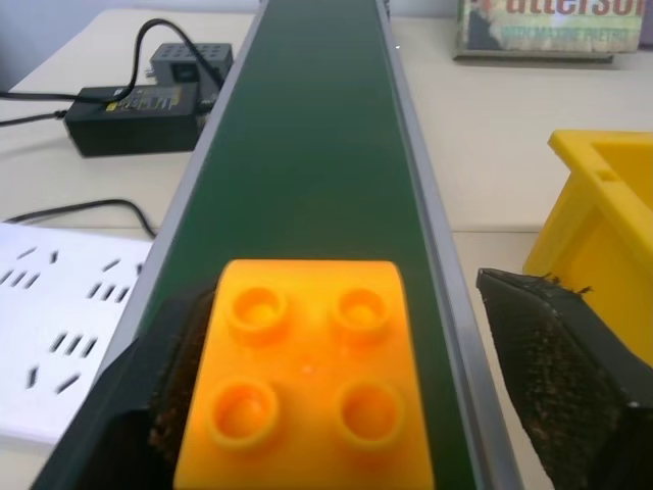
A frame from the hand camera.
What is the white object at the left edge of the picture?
A power strip
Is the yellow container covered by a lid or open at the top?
The yellow container is open at the top.
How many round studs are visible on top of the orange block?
There are four round studs on top of the orange block.
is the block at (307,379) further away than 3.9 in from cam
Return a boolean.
false
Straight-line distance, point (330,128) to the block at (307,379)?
5.4 in
